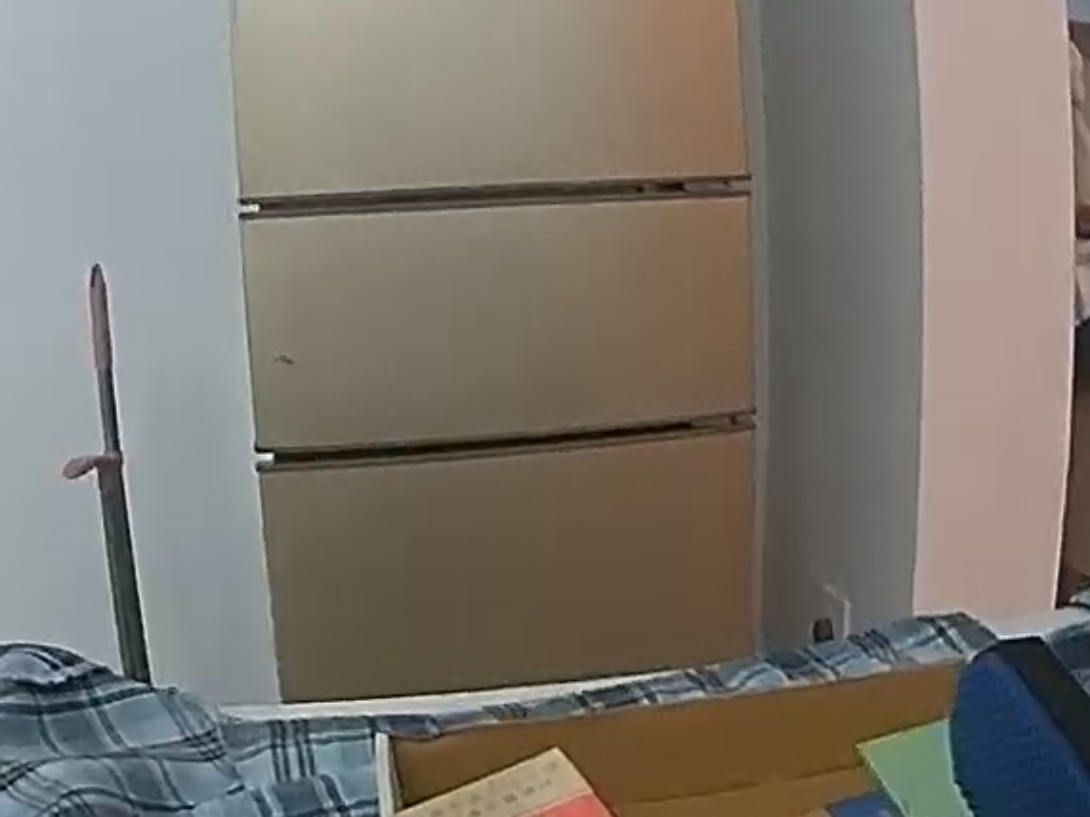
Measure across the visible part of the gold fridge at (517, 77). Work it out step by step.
True span ≈ 51.7 cm
Opposite edges: (235, 93), (740, 66)
Span in pixels = √((740 − 235)² + (93 − 66)²) = 506 px
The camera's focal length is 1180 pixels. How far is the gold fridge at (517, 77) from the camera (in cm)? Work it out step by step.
Depth = focal length × true span ÷ span in pixels = 1180 × 51.7 ÷ 506 = 120.6 cm
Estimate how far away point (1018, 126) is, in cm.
133.3
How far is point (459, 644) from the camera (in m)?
1.183
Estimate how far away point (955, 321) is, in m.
1.340
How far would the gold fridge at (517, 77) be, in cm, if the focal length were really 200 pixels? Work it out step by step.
Depth = focal length × true span ÷ span in pixels = 200 × 51.7 ÷ 506 = 20.4 cm
